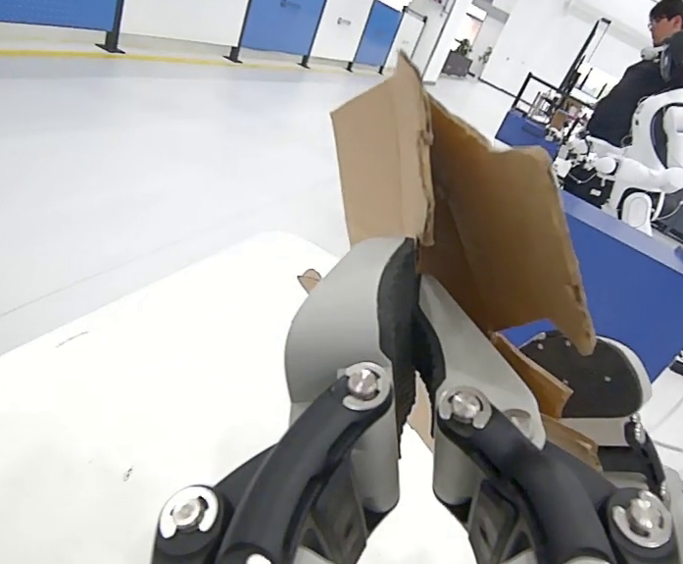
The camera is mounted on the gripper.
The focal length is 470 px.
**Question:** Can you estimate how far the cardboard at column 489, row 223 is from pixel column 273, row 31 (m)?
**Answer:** 4.88 m

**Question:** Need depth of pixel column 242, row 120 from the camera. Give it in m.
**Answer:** 3.08 m

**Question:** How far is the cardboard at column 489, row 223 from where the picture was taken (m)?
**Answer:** 0.12 m

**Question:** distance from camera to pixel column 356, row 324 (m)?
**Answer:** 0.10 m

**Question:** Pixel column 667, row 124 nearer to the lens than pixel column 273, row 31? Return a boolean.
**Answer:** true

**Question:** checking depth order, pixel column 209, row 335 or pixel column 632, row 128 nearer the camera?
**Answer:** pixel column 209, row 335

